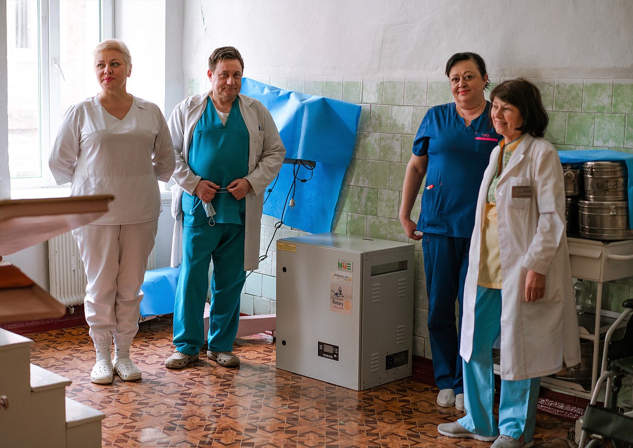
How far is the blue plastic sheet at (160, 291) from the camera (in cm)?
476.6
